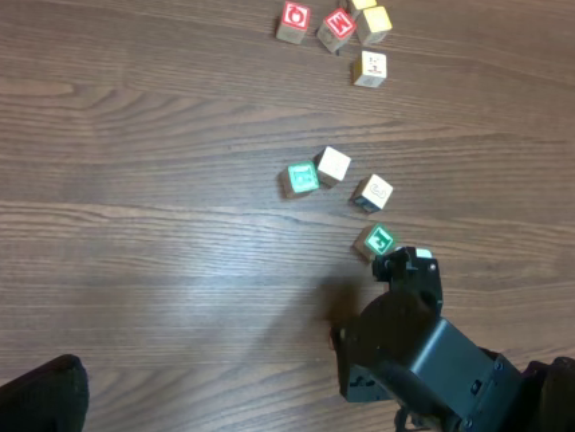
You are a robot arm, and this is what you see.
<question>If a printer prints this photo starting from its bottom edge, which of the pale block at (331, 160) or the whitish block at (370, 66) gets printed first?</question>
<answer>The pale block</answer>
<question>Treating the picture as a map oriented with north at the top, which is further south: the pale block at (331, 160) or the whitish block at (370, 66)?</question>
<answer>The pale block</answer>
